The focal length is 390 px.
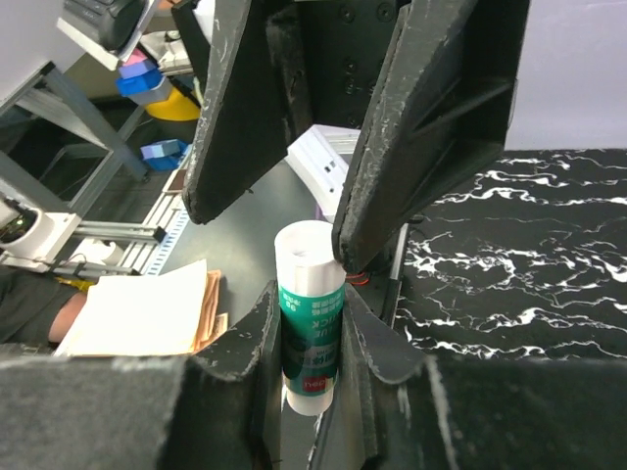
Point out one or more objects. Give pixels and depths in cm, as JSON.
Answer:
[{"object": "single glue stick", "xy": [310, 269], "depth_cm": 10.0}]

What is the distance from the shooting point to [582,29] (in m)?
0.536

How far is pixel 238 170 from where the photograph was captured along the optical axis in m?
0.131

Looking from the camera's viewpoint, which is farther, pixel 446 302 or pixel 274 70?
pixel 446 302

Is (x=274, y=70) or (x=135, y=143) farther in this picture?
(x=135, y=143)

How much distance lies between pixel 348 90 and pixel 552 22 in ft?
1.830

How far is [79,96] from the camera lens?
2016 millimetres

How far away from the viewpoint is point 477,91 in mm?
117

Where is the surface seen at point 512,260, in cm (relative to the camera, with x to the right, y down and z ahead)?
(28.7, 3.2, 56.0)

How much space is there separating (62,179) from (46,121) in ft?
1.321

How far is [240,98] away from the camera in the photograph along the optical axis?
0.404ft

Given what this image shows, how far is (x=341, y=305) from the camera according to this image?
117mm

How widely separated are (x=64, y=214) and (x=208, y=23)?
745 millimetres

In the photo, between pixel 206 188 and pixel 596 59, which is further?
pixel 596 59

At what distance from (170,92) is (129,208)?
0.720 m

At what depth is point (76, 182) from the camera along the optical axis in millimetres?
2268

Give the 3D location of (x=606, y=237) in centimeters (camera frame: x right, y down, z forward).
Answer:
(41.1, -0.2, 53.8)

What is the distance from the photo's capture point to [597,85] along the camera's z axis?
1.937 ft
